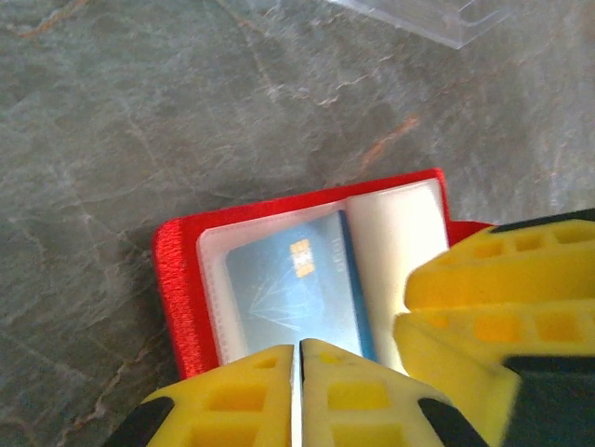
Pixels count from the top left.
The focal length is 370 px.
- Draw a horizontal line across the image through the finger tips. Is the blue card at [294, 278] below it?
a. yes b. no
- b
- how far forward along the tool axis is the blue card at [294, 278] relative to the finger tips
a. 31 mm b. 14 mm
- a
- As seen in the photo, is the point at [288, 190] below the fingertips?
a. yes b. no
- b
